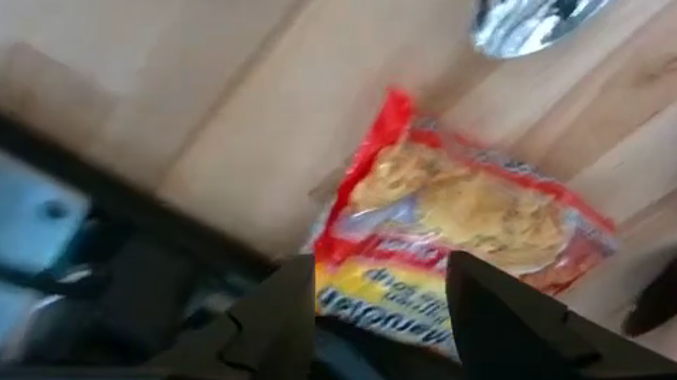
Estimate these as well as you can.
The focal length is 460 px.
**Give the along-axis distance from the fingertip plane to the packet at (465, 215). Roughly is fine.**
7 cm.

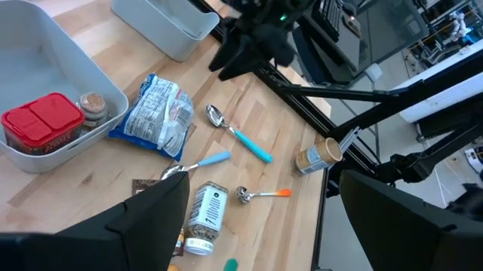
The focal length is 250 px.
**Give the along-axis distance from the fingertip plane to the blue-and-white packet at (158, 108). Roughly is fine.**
29 cm.

